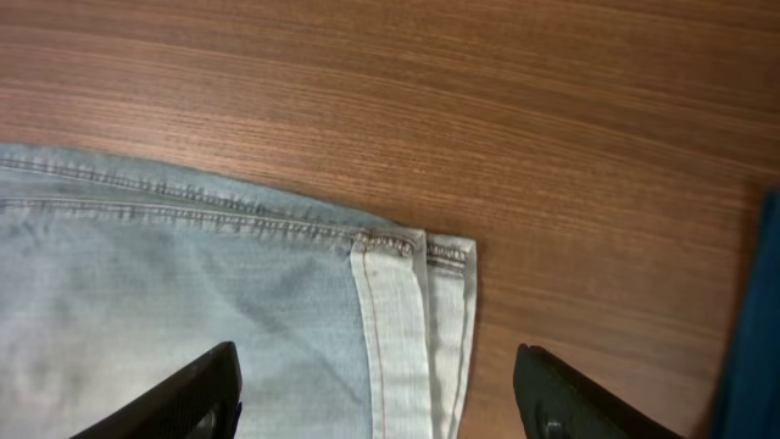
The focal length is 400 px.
From what the wrist cam shows, up or down to be dead-on the dark blue cloth at pixel [746, 420]?
Answer:
down
Estimate the straight-line distance from the gripper tips to the denim at pixel [168, 260]. (Unit: meters) Roughly is fine.
Answer:
0.21
Right or left: which way to slide the gripper toward the dark blue cloth at pixel [746, 420]?
Answer:
right
How far forward until the jaws are level with the dark blue cloth at pixel [746, 420], in meters? Roughly is fine.
Answer:
0.07
